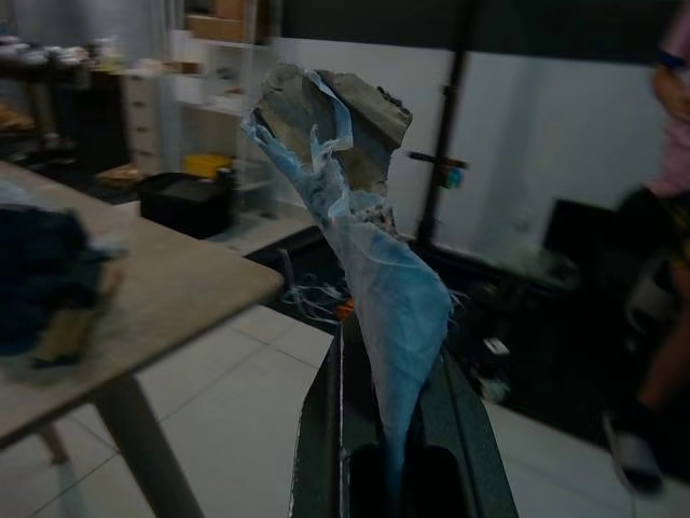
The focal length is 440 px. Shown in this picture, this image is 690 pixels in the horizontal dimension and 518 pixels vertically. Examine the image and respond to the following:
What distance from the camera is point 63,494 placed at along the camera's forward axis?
976mm

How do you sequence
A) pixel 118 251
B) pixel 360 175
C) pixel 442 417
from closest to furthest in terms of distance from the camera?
pixel 442 417 < pixel 360 175 < pixel 118 251

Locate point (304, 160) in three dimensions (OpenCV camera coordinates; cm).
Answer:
(-1.0, -2.4, 11.3)

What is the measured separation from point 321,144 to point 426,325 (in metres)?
0.066

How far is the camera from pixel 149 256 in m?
0.429

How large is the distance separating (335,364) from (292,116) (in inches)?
2.89

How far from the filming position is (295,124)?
0.120m

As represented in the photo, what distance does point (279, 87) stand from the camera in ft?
0.395

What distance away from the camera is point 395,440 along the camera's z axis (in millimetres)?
66

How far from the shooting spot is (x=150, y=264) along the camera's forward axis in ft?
1.365

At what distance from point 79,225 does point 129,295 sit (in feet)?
0.234

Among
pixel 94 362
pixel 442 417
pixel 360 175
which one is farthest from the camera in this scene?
pixel 94 362

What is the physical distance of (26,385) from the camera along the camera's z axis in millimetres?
265

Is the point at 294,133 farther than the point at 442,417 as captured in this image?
Yes

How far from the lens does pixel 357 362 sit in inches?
2.96

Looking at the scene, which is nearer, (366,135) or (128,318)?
(366,135)

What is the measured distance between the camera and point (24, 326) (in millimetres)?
299

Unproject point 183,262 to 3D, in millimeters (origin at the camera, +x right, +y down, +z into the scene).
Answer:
(-155, 8, 424)

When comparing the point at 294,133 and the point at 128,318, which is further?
the point at 128,318

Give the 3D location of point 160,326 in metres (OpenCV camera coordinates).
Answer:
(-0.138, 0.053, 0.330)

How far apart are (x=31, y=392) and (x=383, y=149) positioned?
0.266 m

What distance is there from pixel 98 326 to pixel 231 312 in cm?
9.5
